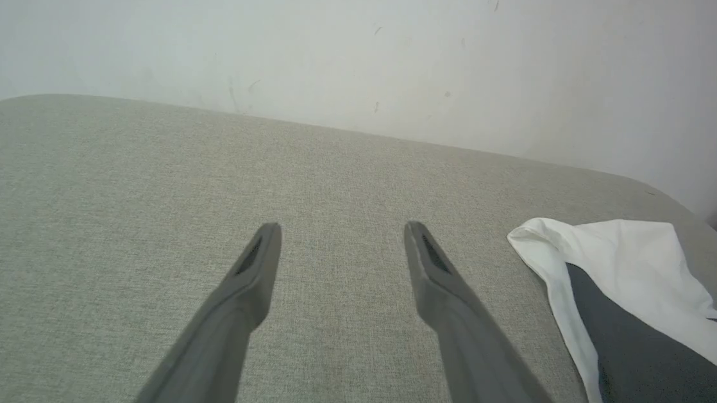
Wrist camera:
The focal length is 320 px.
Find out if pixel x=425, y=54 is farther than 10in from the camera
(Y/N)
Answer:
Y
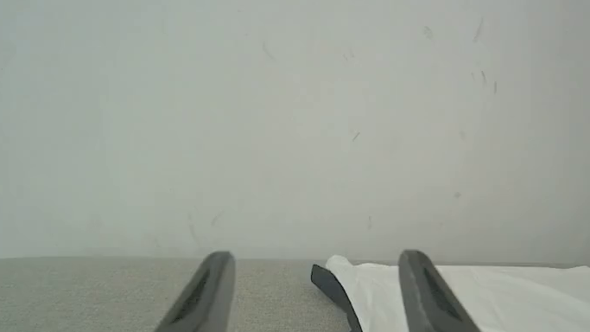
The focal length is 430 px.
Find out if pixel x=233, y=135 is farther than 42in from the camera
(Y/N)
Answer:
N
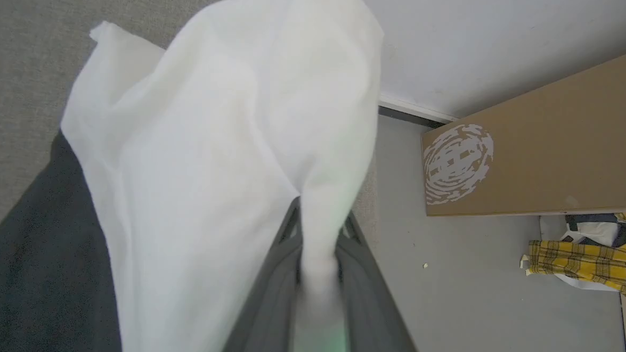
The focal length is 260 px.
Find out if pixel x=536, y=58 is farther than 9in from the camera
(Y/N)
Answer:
Y
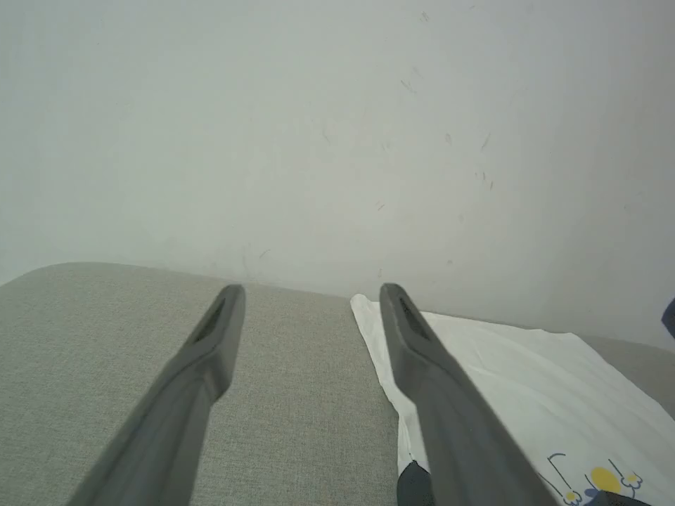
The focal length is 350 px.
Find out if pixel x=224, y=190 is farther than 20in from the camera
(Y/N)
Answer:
Y
